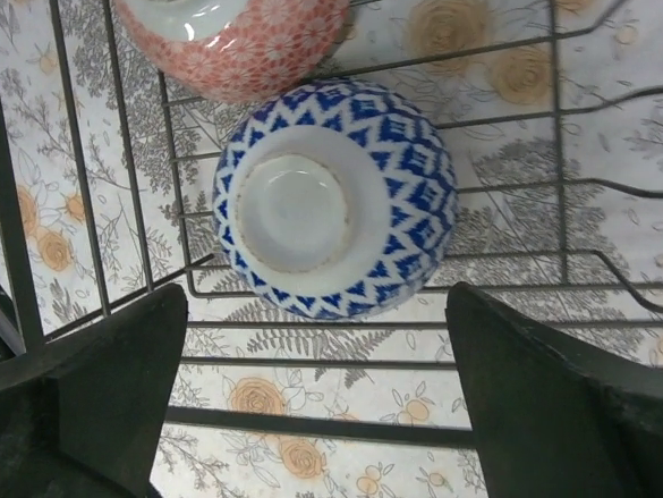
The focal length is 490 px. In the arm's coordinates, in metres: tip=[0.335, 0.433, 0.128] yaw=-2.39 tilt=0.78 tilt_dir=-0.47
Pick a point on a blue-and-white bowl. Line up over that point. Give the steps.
Blue-and-white bowl: pixel (336, 192)
Where the gripper would land: (353, 261)
Error right in the picture ≈ -0.006 m
Error up in the picture ≈ 0.027 m
Picture right, in the arm's axes = (cos(yaw), sin(yaw)) = (cos(-2.39), sin(-2.39)) = (-0.731, -0.683)
Picture up, in the arm's axes = (-sin(yaw), cos(yaw)) = (0.683, -0.731)
Move = error right × picture right + error up × picture up = -0.006 × (-0.731, -0.683) + 0.027 × (0.683, -0.731) = (0.023, -0.016) m
Goal = tip + move = (0.335, 0.433) + (0.023, -0.016) = (0.358, 0.417) m
Distance to move = √(0.023² + (-0.016)²) = 0.028 m
Lined up before moving (within 0.02 m)? 0.028 ≥ 0.02, so no
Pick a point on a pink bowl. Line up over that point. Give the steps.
Pink bowl: pixel (231, 16)
Where the gripper would land: (353, 261)
Error right in the picture ≈ -0.051 m
Error up in the picture ≈ 0.096 m
Picture right, in the arm's axes = (cos(yaw), sin(yaw)) = (cos(-2.39), sin(-2.39)) = (-0.731, -0.683)
Picture up, in the arm's axes = (-sin(yaw), cos(yaw)) = (0.683, -0.731)
Move = error right × picture right + error up × picture up = -0.051 × (-0.731, -0.683) + 0.096 × (0.683, -0.731) = (0.103, -0.035) m
Goal = tip + move = (0.335, 0.433) + (0.103, -0.035) = (0.438, 0.398) m
Distance to move = √(0.103² + (-0.035)²) = 0.109 m
Lined up before moving (within 0.02 m)? 0.109 ≥ 0.02, so no
